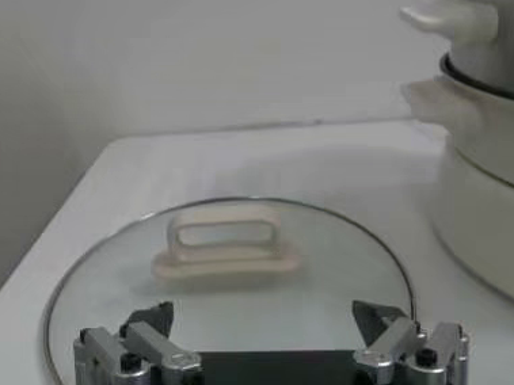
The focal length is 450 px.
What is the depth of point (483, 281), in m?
0.343
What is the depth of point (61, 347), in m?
0.315
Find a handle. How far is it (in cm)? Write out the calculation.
Location: (461, 19)
Edge pixels: (406, 21), (498, 21)
Apparent size = 498 - 406 = 92 px
Real size ≈ 5.6 cm
Distance from the camera = focal length × real size / apparent size = 450 × 5.6 / 92 = 27.4 cm
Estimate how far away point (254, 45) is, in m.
0.628
